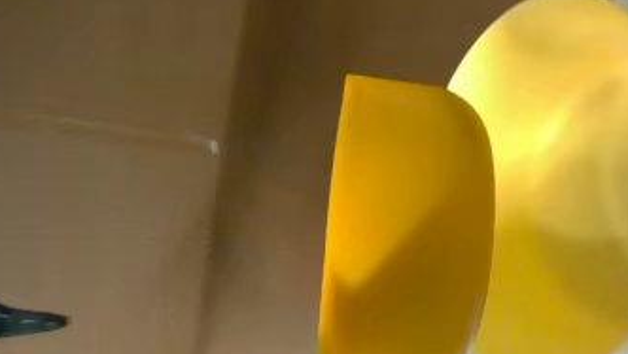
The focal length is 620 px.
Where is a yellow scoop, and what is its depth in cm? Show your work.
Pixel: (409, 195)
Opposite edges: (328, 230), (490, 244)
Apparent size = √((490 − 328)² + (244 − 230)²) = 163 px
Real size ≈ 3.0 cm
Distance = focal length × real size ÷ apparent size = 620 × 3.0 ÷ 163 = 11.4 cm
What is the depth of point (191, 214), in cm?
95.2
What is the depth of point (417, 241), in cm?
10.8
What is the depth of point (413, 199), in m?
0.110
